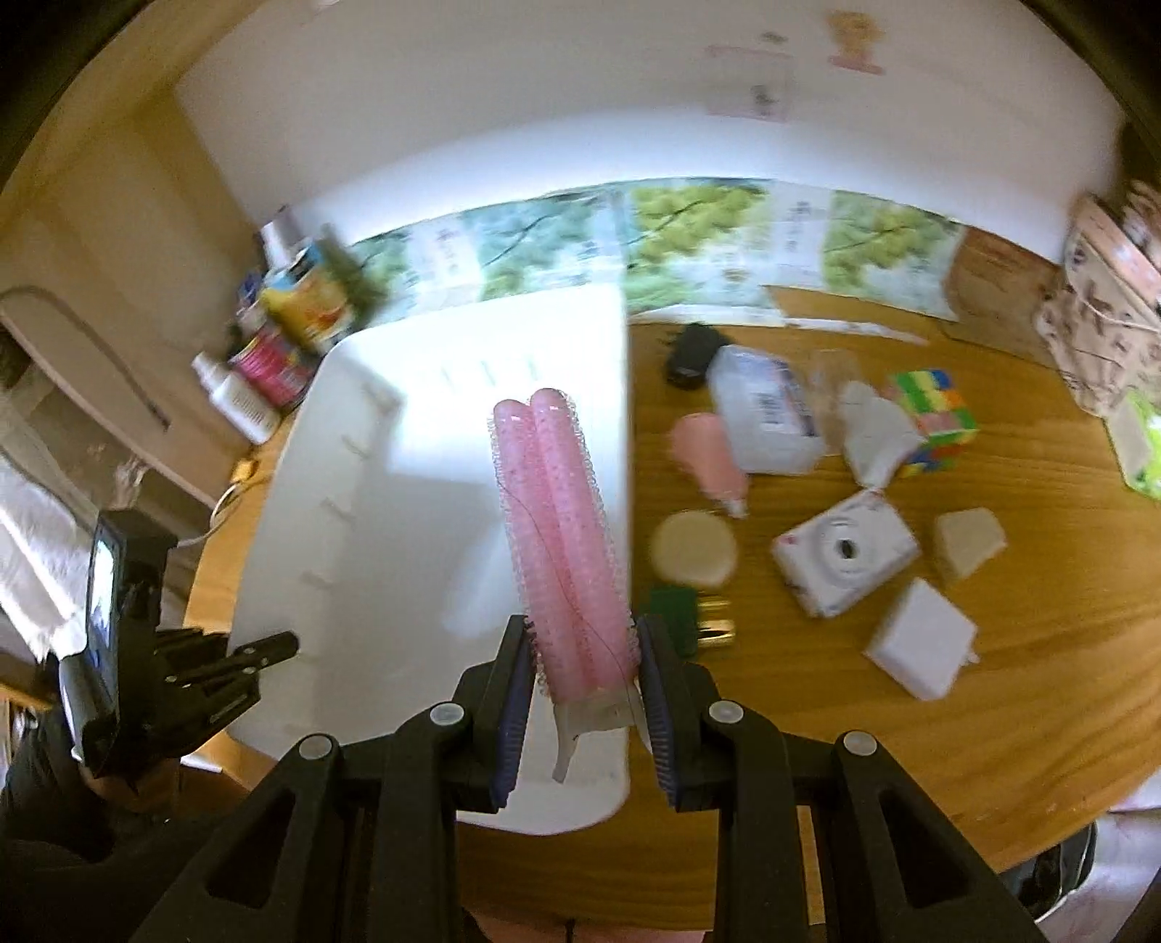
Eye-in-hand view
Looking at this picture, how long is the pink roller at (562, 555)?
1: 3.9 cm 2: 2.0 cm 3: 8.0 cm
3
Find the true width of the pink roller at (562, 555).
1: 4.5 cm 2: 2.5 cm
2
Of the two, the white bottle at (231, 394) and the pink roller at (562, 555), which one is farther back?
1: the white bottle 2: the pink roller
1
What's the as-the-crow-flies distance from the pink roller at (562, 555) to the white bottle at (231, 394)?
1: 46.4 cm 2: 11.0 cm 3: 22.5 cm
1
